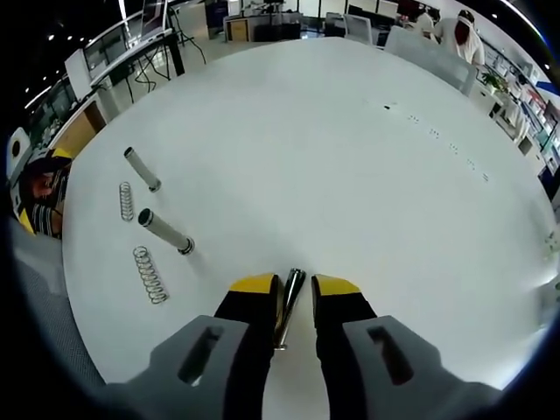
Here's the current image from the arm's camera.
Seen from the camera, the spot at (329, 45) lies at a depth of 0.49 m.
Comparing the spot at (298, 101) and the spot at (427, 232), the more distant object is the spot at (298, 101).
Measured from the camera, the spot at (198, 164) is 0.19 m away.
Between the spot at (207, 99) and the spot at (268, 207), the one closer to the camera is the spot at (268, 207).
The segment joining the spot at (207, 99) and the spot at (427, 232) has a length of 0.38 m.
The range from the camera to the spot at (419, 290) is 0.11 m.
